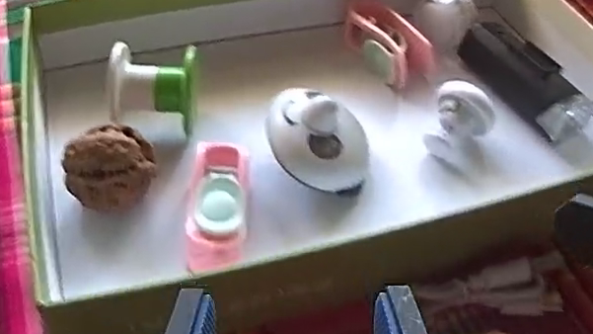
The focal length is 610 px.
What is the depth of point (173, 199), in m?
0.207
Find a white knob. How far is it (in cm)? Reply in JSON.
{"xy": [459, 116], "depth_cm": 22.6}
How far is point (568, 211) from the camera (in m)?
0.149
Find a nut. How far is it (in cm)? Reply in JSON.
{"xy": [107, 166], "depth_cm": 18.6}
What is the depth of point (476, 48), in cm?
26.3
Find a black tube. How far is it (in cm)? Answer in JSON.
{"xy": [524, 79], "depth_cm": 24.4}
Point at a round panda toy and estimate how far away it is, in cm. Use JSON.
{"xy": [316, 137], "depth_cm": 20.5}
